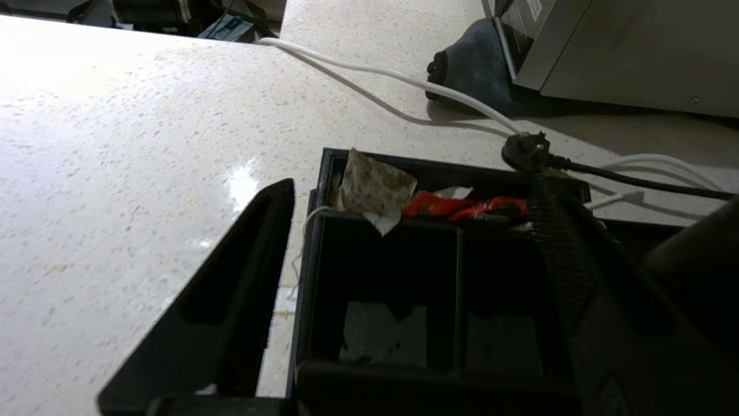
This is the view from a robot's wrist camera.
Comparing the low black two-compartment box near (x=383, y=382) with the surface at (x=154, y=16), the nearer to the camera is the low black two-compartment box near (x=383, y=382).
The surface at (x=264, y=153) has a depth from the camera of thirty-five centimetres.
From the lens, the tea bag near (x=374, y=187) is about twenty-three centimetres away.
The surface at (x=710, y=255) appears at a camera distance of twenty centimetres.
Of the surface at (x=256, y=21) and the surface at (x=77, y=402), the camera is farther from the surface at (x=256, y=21).
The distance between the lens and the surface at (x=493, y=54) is forty-one centimetres.
